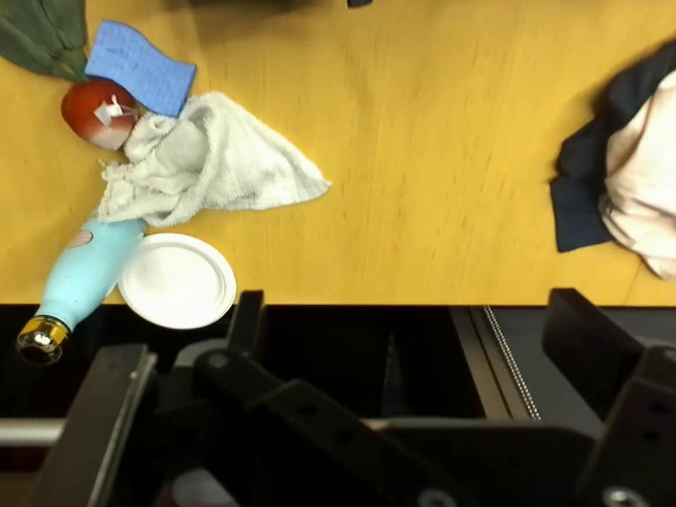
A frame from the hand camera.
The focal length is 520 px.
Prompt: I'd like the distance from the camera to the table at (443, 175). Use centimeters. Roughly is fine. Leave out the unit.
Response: 69

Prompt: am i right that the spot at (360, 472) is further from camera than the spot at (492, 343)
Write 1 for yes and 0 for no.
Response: 0

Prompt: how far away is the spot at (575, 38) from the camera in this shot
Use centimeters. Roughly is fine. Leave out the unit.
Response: 60

